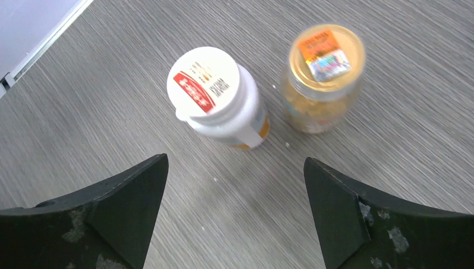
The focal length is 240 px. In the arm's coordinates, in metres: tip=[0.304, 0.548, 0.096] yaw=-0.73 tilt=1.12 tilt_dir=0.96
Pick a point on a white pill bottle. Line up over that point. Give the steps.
White pill bottle: pixel (211, 85)
Spot straight below the gripper: (253, 171)
Error right in the picture ~ -0.003 m
Error up in the picture ~ 0.035 m
Picture right, in the arm's axes = (cos(yaw), sin(yaw)) = (cos(-0.73), sin(-0.73)) = (0.745, -0.667)
Picture up, in the arm's axes = (-sin(yaw), cos(yaw)) = (0.667, 0.745)
Move = error right * picture right + error up * picture up = -0.003 * (0.745, -0.667) + 0.035 * (0.667, 0.745) = (0.021, 0.028) m
Target = tip + move = (0.304, 0.548) + (0.021, 0.028) = (0.325, 0.576) m
Length of the move = sqrt(0.021**2 + 0.028**2) = 0.035 m
Lined up already (within 0.02 m)? 0.035 >= 0.02, so no
